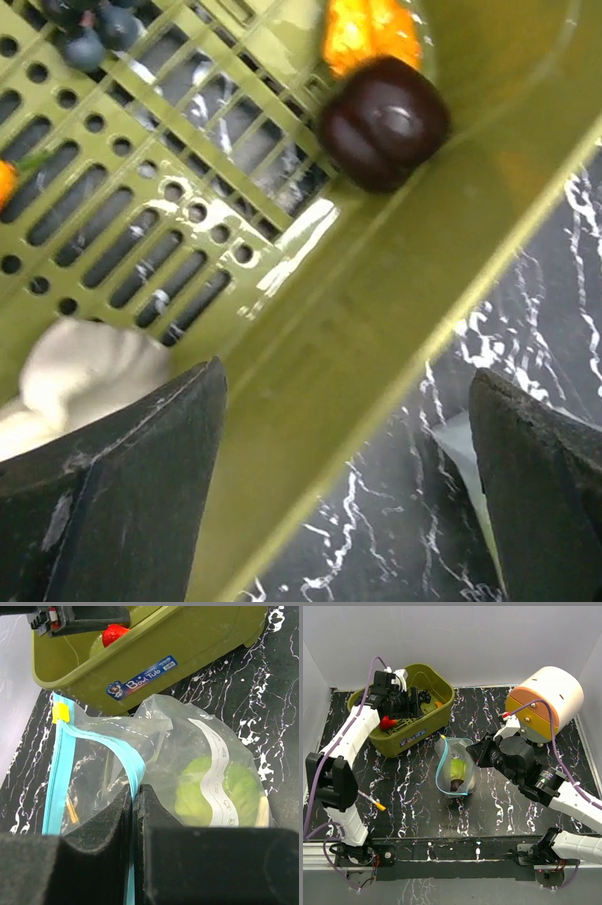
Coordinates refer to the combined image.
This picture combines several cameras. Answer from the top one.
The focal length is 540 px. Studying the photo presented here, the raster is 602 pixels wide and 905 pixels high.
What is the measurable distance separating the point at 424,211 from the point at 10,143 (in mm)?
198

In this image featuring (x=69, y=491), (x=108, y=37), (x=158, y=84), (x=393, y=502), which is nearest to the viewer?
(x=69, y=491)

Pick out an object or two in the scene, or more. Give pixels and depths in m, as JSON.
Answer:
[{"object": "dark round fruit", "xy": [384, 122], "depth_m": 0.248}]

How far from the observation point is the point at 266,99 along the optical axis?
289mm

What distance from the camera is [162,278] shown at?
0.291m

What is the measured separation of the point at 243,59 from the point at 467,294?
0.639ft

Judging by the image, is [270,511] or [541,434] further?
[270,511]

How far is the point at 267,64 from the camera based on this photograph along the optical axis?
28.8 cm

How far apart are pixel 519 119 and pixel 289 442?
0.516 ft

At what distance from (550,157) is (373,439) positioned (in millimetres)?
219

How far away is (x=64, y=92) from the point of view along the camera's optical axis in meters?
0.274

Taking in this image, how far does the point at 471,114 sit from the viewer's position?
25.7 centimetres

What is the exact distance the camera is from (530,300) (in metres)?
0.361

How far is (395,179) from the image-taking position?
263 millimetres

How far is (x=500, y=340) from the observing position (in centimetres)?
35.9

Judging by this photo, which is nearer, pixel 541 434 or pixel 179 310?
pixel 541 434

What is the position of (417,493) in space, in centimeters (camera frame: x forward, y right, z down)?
(35.7, 7.8, 12.9)

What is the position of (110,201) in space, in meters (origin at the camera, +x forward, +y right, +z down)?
(0.282, -0.095, -0.050)
